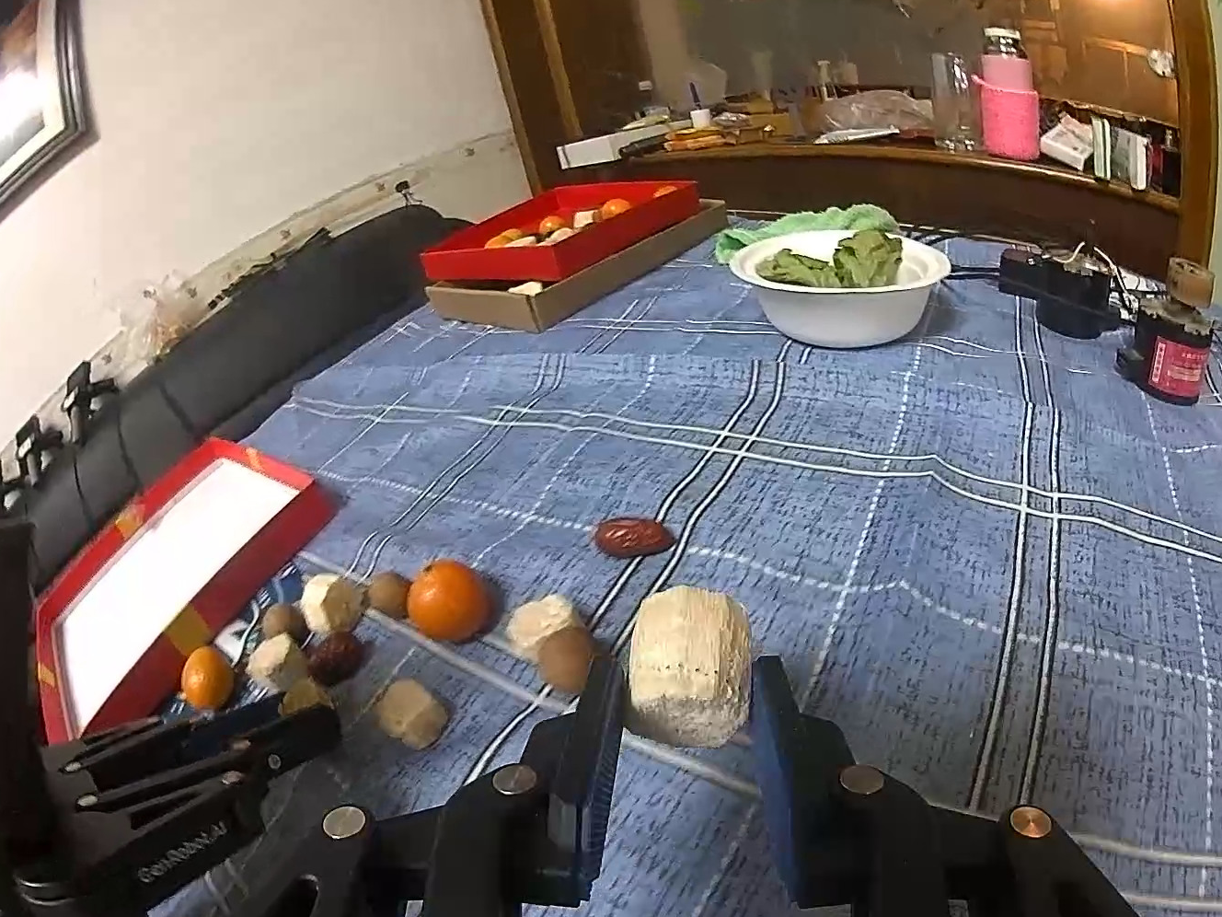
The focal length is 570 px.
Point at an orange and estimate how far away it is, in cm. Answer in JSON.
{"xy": [447, 593], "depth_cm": 20.9}
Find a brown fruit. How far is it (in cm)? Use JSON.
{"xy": [621, 535], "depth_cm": 23.8}
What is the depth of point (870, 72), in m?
0.711
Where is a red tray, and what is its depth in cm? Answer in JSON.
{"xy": [462, 257], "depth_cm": 50.7}
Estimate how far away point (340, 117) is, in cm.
100.2
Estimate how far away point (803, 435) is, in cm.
28.6
